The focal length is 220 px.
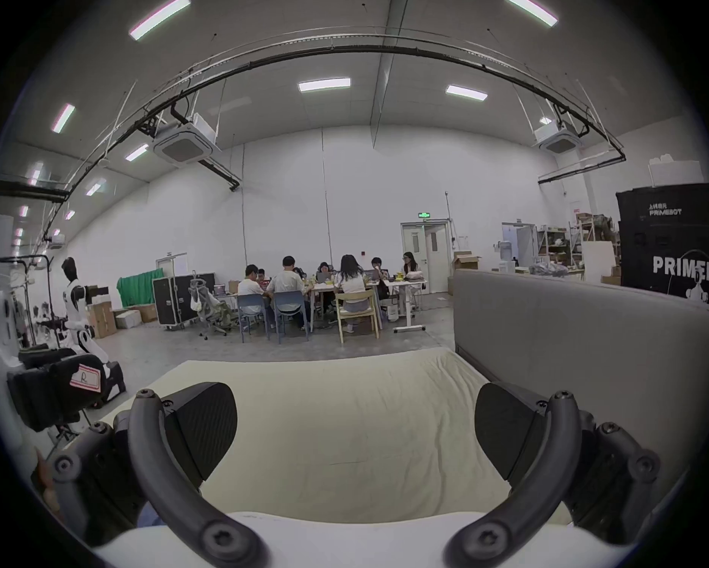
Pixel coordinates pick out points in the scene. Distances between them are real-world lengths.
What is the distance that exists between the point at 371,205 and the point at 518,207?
5629mm

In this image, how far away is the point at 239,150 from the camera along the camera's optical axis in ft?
18.193

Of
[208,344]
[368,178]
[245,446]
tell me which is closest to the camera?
[245,446]

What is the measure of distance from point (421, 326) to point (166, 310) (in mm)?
5699

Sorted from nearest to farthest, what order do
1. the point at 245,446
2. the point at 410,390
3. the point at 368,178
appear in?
the point at 245,446 < the point at 410,390 < the point at 368,178

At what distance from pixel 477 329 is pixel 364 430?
744mm

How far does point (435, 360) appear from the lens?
117.1 centimetres

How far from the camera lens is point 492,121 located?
15.977 ft

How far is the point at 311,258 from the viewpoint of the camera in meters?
6.017

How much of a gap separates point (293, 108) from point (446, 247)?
238.47 inches

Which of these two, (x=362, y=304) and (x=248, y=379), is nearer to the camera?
(x=248, y=379)

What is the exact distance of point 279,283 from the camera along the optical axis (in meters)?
3.074

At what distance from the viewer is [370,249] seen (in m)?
6.084

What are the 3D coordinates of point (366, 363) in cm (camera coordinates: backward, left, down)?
(-124.9, -7.1, 48.2)

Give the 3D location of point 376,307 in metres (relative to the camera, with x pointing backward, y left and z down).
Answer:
(-3.219, -0.330, 0.347)

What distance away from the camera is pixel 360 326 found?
380.1 cm

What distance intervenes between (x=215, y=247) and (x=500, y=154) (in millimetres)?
10533

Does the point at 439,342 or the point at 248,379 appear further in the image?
the point at 439,342

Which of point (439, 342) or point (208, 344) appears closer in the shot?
point (439, 342)

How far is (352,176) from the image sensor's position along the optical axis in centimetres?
586.3

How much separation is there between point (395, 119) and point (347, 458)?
24.718 feet

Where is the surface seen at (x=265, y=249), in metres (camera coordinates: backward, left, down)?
(-5.925, 2.616, -1.021)

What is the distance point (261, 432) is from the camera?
663 millimetres
